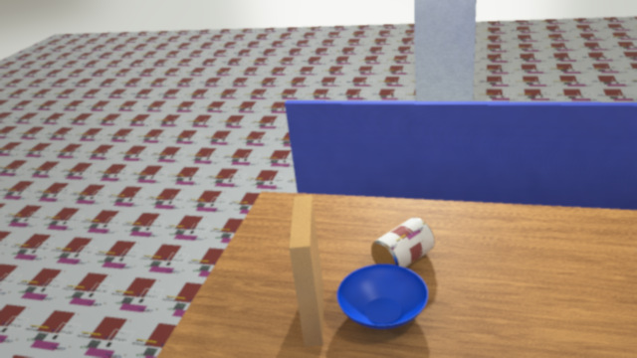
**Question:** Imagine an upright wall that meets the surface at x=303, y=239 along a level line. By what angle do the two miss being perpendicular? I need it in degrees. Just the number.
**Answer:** 0

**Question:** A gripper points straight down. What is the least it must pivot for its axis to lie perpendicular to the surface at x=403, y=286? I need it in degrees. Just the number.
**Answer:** 37

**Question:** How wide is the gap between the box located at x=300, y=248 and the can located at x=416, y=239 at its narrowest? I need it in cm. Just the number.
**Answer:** 11

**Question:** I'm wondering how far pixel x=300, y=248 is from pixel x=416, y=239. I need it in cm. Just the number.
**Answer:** 32

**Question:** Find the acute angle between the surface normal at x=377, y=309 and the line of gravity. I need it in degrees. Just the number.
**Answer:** 0

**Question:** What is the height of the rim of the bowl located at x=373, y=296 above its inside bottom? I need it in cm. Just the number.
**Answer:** 4

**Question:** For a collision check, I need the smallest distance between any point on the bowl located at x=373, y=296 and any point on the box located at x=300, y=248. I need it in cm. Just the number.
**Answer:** 3

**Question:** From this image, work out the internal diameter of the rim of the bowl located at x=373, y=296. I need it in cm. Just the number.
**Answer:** 16

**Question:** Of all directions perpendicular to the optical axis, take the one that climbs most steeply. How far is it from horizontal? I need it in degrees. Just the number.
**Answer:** 60

